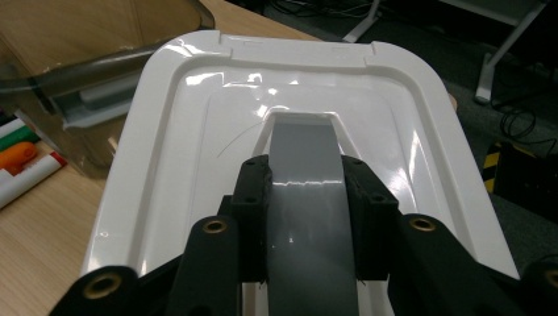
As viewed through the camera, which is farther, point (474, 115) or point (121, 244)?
point (474, 115)

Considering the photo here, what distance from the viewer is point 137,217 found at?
0.339ft

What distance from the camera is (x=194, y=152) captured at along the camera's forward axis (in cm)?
13.5

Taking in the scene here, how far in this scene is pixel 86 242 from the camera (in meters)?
0.23

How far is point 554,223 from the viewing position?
103.5 centimetres

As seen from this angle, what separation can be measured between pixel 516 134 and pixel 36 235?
5.514 feet

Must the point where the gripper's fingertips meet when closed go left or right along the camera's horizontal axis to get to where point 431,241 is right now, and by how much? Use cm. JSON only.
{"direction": "right", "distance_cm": 2.5}

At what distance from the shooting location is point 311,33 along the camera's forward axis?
1.66 m

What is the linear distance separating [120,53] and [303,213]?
0.17 meters

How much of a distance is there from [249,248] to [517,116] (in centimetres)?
176.2

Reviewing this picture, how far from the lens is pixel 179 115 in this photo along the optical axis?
148 millimetres

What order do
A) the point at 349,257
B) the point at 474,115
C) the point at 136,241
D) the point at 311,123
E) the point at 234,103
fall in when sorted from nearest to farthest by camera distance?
the point at 349,257 → the point at 136,241 → the point at 311,123 → the point at 234,103 → the point at 474,115

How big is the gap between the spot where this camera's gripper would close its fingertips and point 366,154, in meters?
0.06

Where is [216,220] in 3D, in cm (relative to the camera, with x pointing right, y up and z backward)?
(-1.5, -1.6, -7.1)

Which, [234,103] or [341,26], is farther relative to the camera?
[341,26]

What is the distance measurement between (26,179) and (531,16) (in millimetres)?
1923

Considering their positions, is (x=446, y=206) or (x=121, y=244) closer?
(x=121, y=244)

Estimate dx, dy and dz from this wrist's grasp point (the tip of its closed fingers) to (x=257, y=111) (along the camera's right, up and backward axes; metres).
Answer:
(-0.020, 0.032, -0.044)

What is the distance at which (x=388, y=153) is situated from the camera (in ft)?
0.53

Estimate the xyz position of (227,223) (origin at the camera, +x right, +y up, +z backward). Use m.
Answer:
(-0.013, -0.016, -0.070)

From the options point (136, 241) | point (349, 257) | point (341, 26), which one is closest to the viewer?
point (349, 257)

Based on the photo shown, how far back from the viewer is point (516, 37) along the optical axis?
143.0 centimetres

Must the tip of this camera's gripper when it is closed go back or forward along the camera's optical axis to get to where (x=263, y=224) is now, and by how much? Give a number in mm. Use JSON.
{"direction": "back", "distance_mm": 35}

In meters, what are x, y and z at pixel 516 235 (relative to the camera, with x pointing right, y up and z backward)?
(0.835, -0.270, -0.996)

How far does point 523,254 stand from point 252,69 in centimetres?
120.9

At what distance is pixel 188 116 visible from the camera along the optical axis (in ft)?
0.49

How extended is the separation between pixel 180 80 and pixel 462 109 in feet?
5.10
